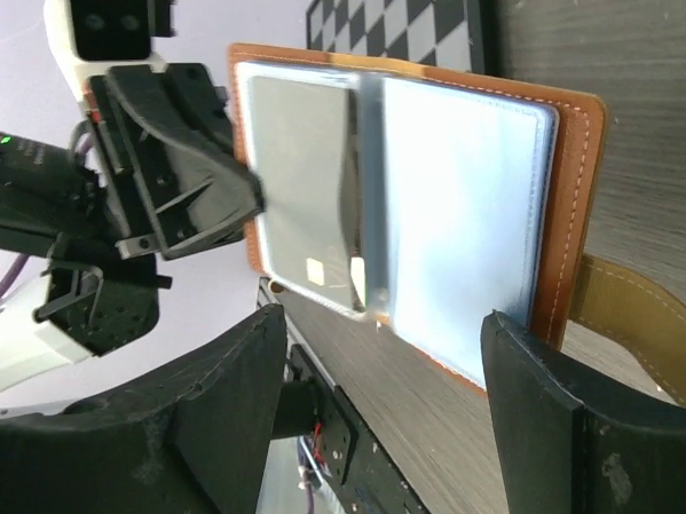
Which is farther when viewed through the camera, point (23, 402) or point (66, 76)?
point (23, 402)

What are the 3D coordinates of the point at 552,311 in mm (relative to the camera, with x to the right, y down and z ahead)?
(59, 15, 133)

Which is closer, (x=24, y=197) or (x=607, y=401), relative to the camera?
(x=607, y=401)

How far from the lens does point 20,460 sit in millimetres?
49

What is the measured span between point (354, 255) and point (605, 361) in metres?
0.149

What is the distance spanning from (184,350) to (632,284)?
802 mm

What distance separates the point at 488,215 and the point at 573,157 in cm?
2.9

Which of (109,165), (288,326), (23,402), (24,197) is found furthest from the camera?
(23,402)

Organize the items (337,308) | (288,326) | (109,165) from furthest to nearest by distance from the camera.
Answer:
1. (288,326)
2. (109,165)
3. (337,308)

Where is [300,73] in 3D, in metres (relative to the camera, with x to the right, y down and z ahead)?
(-0.014, -0.062, 0.170)

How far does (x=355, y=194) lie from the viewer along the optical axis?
17.5cm

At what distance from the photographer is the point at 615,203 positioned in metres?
0.236

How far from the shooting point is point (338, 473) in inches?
20.42

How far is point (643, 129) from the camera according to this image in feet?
0.732

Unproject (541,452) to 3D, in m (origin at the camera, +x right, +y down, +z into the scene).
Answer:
(0.036, 0.035, 0.085)

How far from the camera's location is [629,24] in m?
0.232

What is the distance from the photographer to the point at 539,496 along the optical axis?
0.086 meters

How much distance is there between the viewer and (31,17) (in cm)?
62.4

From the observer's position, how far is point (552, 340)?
0.135 metres

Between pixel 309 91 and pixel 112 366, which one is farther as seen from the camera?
pixel 112 366

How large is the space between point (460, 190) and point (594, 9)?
0.185 m

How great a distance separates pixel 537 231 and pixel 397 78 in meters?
0.063

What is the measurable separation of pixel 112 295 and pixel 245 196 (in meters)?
0.190
